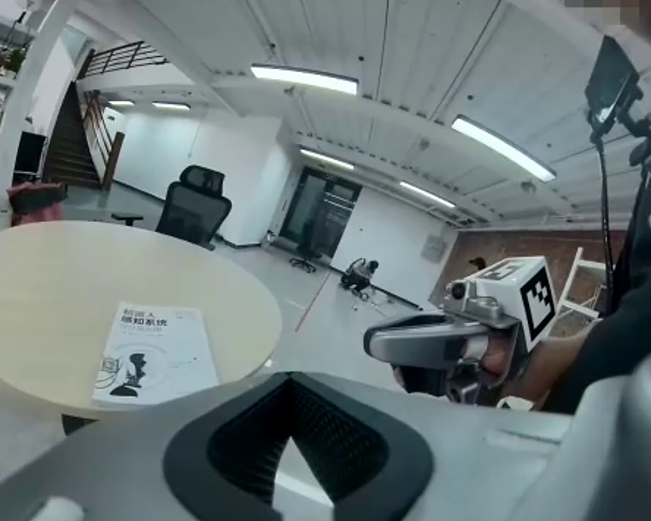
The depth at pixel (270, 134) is 4.12 m.
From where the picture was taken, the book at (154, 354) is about 0.29 m away.
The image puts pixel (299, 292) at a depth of 3.44 m.
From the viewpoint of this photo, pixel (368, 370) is 2.08 m away.
